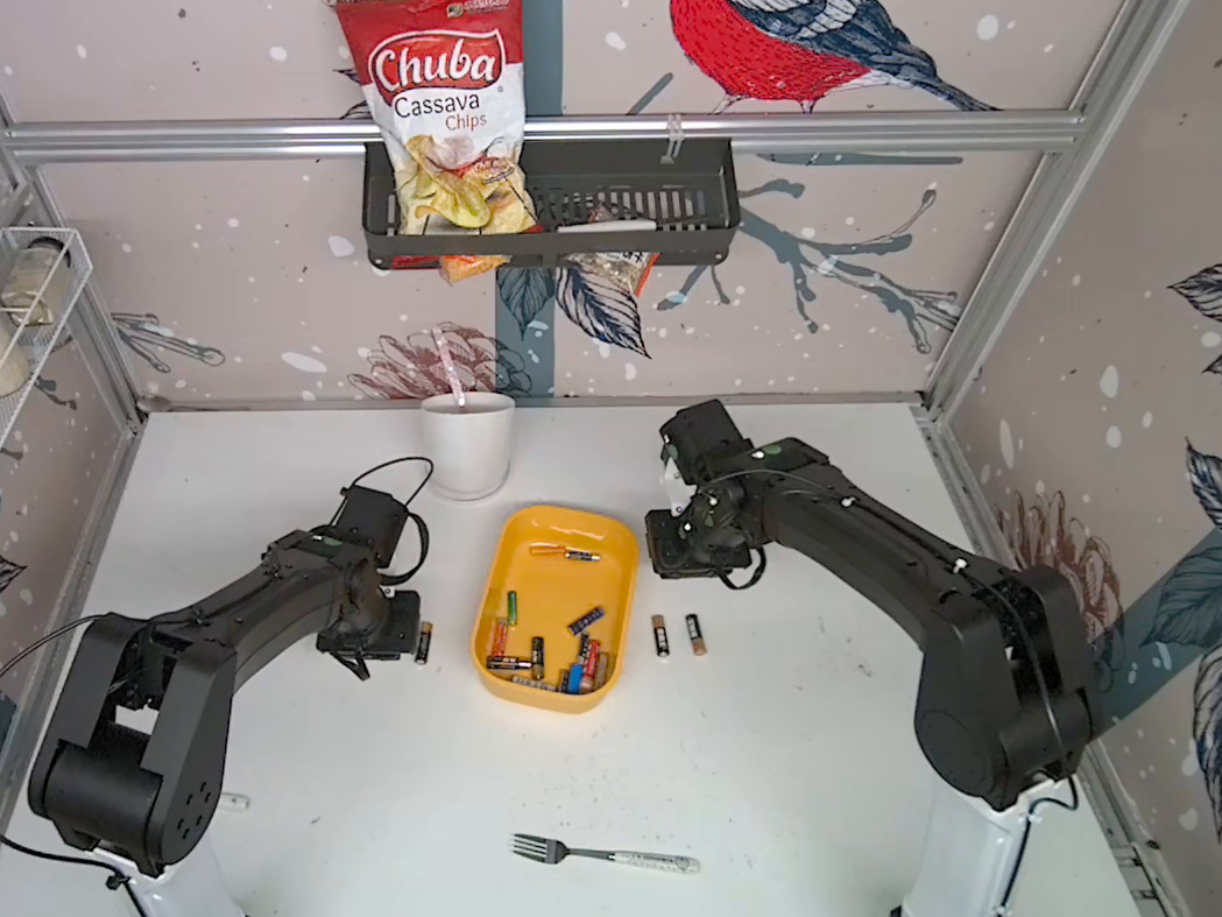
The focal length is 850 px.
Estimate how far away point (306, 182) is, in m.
1.032
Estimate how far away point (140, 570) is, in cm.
107.6
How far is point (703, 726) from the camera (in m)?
0.924
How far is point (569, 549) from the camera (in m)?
1.061
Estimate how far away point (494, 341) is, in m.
1.227
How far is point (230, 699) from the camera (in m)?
0.504
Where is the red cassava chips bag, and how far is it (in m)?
(451, 132), 0.860 m
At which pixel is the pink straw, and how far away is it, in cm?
(443, 347), 109.4 cm
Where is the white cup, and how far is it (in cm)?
(465, 439), 104.1 cm
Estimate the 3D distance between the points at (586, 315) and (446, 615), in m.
0.473
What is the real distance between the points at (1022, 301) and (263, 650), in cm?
105.0
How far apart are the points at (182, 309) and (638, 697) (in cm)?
79.6
